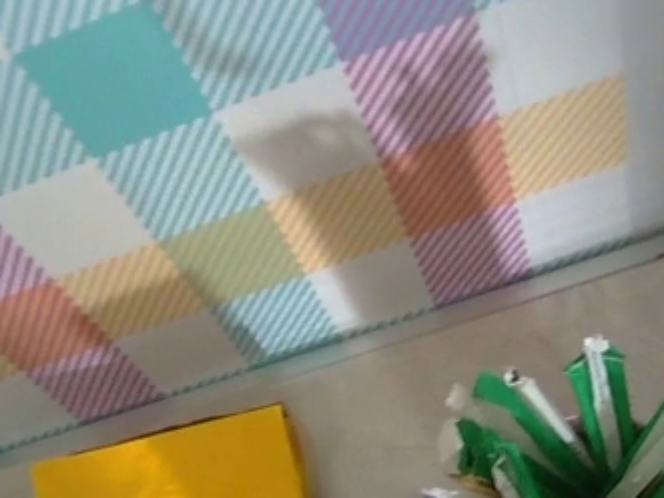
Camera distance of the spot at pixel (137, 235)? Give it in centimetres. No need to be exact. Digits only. 58
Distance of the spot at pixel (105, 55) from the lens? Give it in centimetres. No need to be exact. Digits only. 47
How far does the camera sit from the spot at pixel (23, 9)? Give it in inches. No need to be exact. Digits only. 17
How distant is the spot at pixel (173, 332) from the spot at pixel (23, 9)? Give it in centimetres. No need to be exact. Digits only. 31
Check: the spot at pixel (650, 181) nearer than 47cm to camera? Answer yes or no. no
